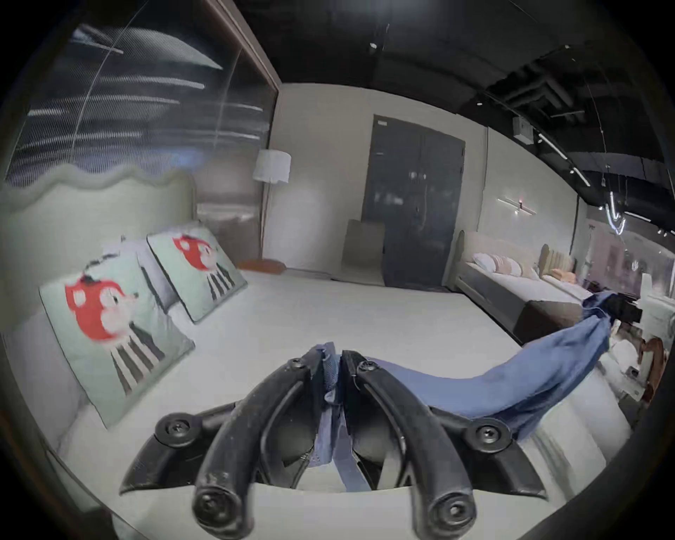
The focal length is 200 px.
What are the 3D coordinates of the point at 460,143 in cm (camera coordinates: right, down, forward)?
(183.1, -189.8, 224.0)

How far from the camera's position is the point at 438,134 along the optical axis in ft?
7.298

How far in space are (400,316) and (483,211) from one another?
2827 millimetres

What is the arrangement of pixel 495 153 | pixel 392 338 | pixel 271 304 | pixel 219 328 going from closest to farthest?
pixel 219 328 → pixel 392 338 → pixel 271 304 → pixel 495 153

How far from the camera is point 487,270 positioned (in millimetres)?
2198

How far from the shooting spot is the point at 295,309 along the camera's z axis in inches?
34.18

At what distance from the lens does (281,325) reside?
0.740 meters

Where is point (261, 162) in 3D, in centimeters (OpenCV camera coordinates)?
(-74.5, -105.0, 168.3)

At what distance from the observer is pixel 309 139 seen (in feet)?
7.481

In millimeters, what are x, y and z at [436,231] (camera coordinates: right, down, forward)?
(1450, -561, 2686)

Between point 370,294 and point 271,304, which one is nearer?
point 271,304

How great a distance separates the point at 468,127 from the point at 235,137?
3228mm

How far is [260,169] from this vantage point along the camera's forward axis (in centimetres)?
171.1

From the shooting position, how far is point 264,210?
97.74 inches

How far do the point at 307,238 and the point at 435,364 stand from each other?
7.649 ft

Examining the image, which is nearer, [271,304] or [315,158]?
[271,304]

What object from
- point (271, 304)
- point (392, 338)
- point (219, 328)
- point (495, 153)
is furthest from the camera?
point (495, 153)

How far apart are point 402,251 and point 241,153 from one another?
2.420 m

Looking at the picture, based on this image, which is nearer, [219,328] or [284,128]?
[219,328]

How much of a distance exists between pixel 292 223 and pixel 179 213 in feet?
5.604

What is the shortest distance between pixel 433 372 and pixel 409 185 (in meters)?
2.529

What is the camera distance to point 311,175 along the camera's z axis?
2430mm

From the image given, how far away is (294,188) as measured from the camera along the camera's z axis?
8.096 feet
